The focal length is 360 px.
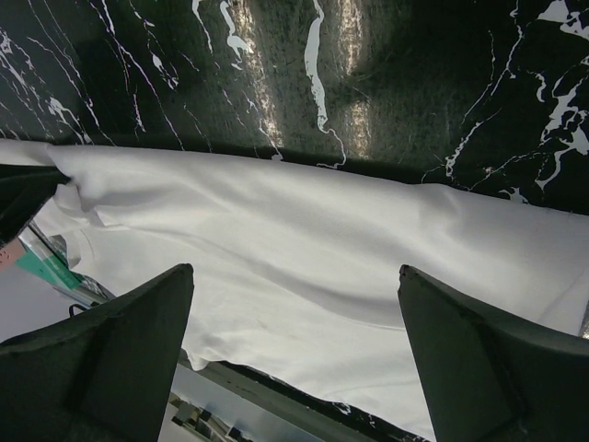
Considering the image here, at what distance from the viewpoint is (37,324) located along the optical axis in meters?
0.86

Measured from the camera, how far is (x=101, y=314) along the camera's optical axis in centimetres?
9.2

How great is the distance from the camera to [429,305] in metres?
0.11

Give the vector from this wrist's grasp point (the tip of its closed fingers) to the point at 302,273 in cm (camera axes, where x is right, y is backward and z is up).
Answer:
(0.5, -10.0, -1.4)

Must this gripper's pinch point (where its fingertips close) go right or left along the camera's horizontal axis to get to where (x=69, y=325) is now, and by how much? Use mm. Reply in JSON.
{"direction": "left", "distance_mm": 52}

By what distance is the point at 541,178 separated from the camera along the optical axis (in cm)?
13.3

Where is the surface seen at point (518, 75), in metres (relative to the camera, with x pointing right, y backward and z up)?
(0.071, -0.115, 0.048)

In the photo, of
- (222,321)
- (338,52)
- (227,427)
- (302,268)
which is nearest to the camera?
(338,52)

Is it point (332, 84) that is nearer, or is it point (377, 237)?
point (332, 84)

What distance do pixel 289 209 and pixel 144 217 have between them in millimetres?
147

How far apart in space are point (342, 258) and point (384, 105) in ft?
0.33

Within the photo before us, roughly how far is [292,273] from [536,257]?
14.8 cm

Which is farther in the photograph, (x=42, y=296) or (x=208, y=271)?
(x=42, y=296)

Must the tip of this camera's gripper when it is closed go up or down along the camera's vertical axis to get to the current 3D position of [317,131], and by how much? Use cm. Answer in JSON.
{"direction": "up", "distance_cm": 6.3}

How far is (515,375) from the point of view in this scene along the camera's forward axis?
0.07 metres

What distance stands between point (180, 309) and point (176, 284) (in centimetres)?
1.1

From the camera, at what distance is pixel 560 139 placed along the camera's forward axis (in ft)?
0.40

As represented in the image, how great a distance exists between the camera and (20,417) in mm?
60

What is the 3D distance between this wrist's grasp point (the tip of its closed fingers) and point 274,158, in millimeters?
72

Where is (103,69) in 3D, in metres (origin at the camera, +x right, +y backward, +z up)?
(-0.117, -0.214, 0.093)

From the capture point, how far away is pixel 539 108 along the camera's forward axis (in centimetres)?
11.8

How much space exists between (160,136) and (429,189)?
0.554 feet

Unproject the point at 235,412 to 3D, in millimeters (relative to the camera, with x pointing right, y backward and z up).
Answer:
(-141, -798, -417)

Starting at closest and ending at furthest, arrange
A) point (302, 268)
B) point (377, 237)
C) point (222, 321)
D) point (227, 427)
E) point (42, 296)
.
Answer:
point (377, 237) → point (302, 268) → point (222, 321) → point (42, 296) → point (227, 427)

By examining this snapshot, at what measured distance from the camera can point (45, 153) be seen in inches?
12.71

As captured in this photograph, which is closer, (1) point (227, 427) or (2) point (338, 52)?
(2) point (338, 52)

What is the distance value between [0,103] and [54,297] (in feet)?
2.36
